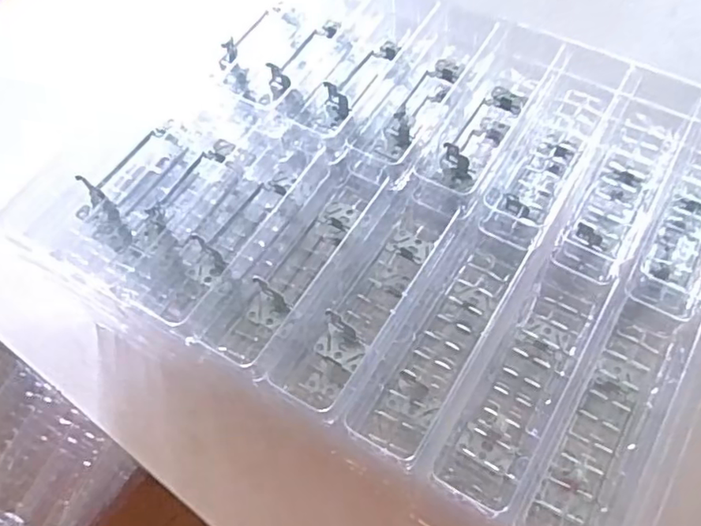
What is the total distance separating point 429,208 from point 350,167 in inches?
2.67

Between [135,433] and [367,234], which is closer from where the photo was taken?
[367,234]

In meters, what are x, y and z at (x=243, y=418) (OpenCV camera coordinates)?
(-0.085, 0.126, 0.450)

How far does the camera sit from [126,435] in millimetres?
452

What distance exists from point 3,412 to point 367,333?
1.864ft

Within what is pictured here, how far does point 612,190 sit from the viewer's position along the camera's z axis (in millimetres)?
402

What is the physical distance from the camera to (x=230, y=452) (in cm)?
43.9

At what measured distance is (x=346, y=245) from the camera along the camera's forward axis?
39.2 centimetres

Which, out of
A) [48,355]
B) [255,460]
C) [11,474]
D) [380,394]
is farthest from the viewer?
[11,474]

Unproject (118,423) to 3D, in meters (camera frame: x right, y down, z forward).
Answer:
(-0.187, 0.131, 0.457)

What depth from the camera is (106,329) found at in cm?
50.1

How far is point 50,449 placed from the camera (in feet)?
2.20

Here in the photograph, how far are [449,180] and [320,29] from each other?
186mm

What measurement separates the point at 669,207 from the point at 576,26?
0.37 m

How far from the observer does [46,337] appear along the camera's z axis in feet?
1.64

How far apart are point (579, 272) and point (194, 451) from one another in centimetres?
31.7

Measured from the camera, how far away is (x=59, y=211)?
16.57 inches

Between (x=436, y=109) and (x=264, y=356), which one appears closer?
(x=264, y=356)

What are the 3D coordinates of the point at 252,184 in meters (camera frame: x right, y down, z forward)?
(-0.071, -0.056, 0.428)

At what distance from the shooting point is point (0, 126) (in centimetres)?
65.1

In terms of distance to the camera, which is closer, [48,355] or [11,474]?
[48,355]

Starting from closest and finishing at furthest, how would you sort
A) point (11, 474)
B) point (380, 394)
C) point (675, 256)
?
point (380, 394), point (675, 256), point (11, 474)

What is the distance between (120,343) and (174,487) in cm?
13.7
